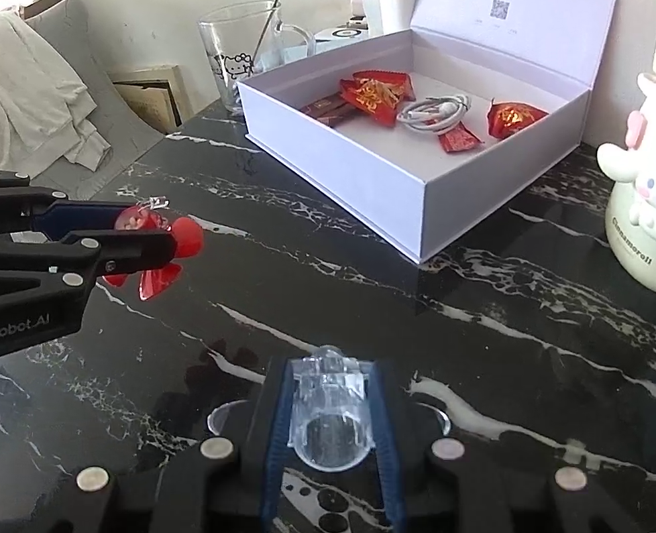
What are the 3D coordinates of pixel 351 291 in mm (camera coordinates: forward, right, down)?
(235, 13, 15)

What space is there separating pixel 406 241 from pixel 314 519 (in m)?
0.163

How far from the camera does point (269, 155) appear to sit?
34.5 centimetres

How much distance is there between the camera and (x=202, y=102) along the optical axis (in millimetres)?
915

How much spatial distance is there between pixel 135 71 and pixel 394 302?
1.040m

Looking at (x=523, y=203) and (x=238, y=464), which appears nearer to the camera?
(x=238, y=464)

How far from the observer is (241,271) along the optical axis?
25.5 centimetres

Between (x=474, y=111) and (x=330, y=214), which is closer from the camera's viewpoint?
(x=330, y=214)

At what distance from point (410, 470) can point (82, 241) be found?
0.437 ft

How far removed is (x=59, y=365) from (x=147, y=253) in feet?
0.428

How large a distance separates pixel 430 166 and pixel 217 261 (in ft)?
0.569

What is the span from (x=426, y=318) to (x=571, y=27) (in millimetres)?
286

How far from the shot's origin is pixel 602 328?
195mm

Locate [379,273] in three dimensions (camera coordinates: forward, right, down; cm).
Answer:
(24.2, 3.0, 0.4)

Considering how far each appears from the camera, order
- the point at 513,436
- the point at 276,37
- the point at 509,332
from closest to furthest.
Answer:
the point at 513,436 < the point at 509,332 < the point at 276,37

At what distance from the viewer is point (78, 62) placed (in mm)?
768

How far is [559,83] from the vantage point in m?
0.297

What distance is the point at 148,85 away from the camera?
93.5 centimetres

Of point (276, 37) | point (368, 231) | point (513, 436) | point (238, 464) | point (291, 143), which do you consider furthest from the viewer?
point (276, 37)

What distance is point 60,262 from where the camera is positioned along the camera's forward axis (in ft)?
0.390

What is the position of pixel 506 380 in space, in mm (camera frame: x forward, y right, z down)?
(186, 88, 57)

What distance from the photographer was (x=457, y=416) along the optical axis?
0.177m

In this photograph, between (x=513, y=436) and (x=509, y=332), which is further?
(x=509, y=332)
